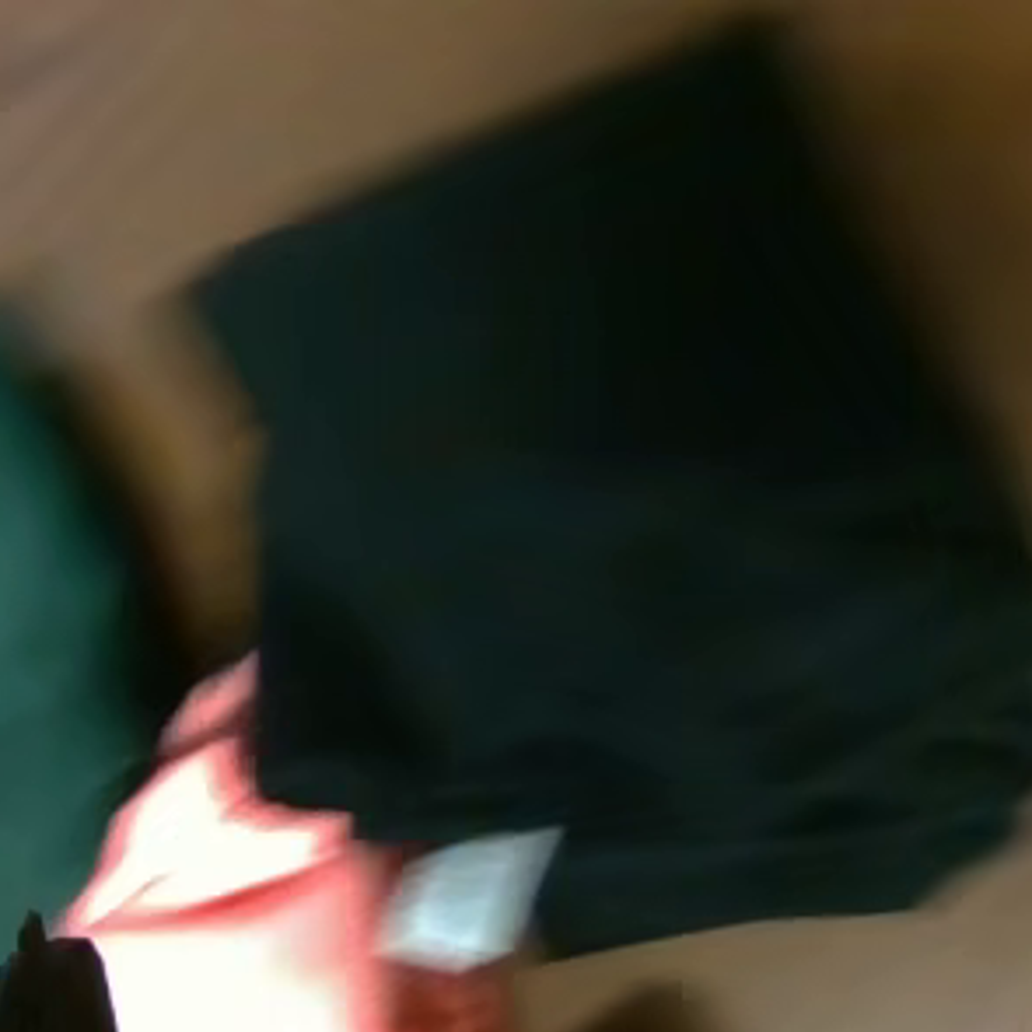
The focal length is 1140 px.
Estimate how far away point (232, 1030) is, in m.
0.249
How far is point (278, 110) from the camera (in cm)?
30.0
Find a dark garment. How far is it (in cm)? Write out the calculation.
Pixel: (662, 624)
Endpoints: (260, 705), (966, 406)
Apparent size = √((966 - 260)² + (705 - 406)²) = 767 px
Physical size ≈ 15.5 cm
Depth = focal length × physical size / apparent size = 1140 × 15.5 / 767 = 23.0 cm
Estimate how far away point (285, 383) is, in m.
0.237
